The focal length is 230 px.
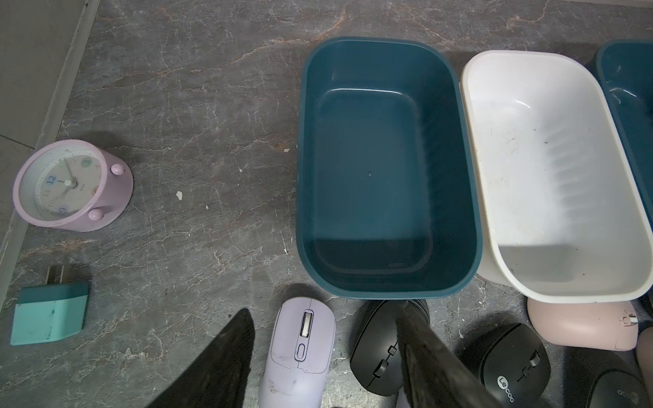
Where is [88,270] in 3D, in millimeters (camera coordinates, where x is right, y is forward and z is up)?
(-244, 235, -73)

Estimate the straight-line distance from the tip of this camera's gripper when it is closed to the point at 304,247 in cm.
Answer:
9.7

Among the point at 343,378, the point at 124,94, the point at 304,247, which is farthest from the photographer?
the point at 124,94

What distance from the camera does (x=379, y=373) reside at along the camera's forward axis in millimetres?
210

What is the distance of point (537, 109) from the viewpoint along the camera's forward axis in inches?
11.88

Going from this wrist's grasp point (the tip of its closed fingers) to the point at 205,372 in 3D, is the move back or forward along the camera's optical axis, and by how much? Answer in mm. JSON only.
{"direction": "back", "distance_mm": 36}

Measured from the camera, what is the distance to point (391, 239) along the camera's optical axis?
10.12 inches

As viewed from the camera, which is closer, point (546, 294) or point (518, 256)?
point (546, 294)

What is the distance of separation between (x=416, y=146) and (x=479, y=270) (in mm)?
146

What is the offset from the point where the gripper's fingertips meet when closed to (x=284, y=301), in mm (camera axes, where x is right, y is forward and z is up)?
(-44, 144, -54)

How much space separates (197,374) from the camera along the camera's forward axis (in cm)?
5.8

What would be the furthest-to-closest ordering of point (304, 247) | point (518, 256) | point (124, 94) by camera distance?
point (124, 94) → point (518, 256) → point (304, 247)

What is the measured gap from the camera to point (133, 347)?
22.1cm

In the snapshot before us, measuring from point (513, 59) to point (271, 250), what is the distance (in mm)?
342

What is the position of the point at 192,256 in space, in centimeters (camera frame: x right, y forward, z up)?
(-14.3, 24.5, -6.1)

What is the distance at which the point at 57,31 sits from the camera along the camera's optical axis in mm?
308

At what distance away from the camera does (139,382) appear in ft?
0.705

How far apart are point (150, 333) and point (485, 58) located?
0.445 metres

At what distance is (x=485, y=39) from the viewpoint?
1.129 feet

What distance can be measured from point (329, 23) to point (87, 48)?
1.064 feet

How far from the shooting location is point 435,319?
0.802ft

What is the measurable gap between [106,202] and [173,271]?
3.57 inches

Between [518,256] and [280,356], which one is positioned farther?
[518,256]

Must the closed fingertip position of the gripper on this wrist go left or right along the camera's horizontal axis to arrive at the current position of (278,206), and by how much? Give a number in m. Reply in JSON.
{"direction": "left", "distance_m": 0.055}

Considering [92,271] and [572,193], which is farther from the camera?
[572,193]

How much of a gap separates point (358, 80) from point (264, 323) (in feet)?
0.934

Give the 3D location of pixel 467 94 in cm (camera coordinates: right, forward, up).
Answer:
(14.7, 23.7, 9.8)
